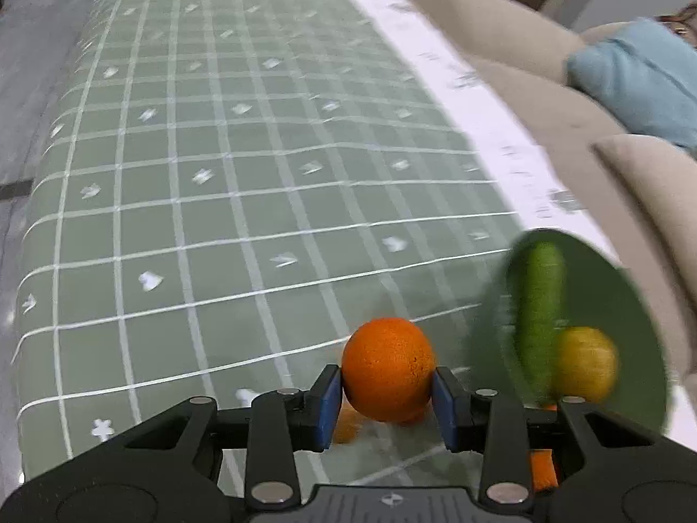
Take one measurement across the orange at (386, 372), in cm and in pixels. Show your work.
Actual size: about 4.0 cm
Edge pixels: (378, 420), (396, 317)
Size in pixels = sqrt((396 - 378)^2 + (420 - 317)^2) = 105 px
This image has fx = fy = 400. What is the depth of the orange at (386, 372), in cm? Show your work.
Depth = focal length * actual size / size in pixels = 400 * 4.0 / 105 = 15.2 cm
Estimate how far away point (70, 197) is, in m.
0.237
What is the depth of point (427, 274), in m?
0.334
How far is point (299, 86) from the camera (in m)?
0.412
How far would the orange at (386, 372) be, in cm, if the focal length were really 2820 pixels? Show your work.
Depth = focal length * actual size / size in pixels = 2820 * 4.0 / 105 = 107.4 cm
